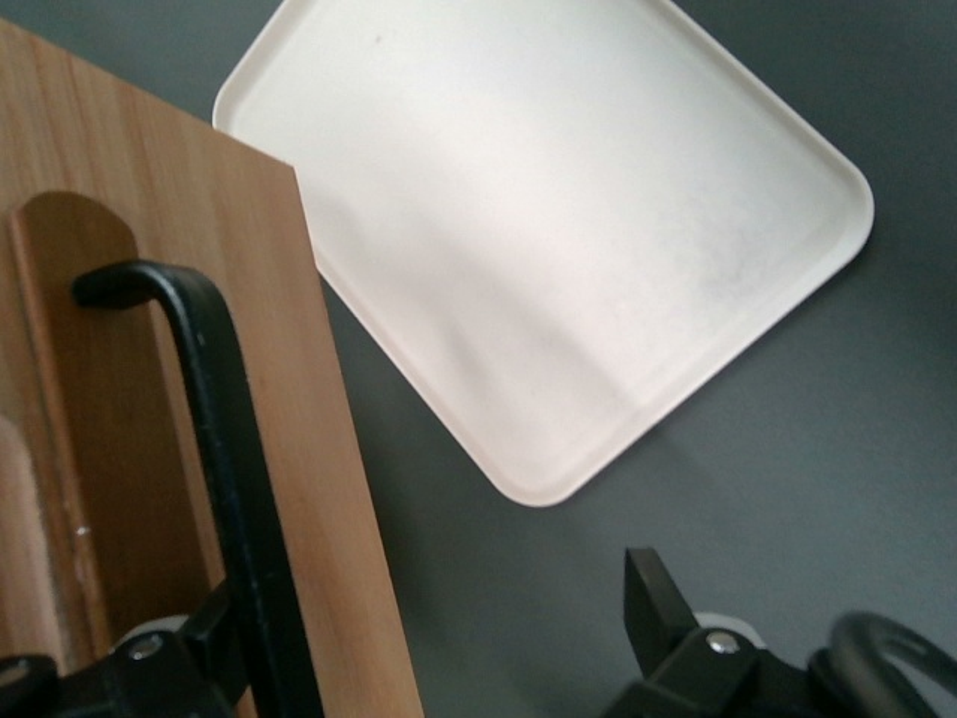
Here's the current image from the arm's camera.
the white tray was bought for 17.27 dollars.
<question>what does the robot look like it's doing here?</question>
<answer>it seems to be using its gripper to move a wooden object by its handle.</answer>
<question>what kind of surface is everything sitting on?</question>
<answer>it's a plain, dark grey surface.</answer>
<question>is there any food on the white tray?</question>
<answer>no, it's empty</answer>
<question>Find the distance between the handle seen at [225, 436] and the camera. (Unit: mm) Leave out the unit.</question>
<answer>117</answer>
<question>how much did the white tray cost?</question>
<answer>the white tray cost 17.27 dollars.</answer>
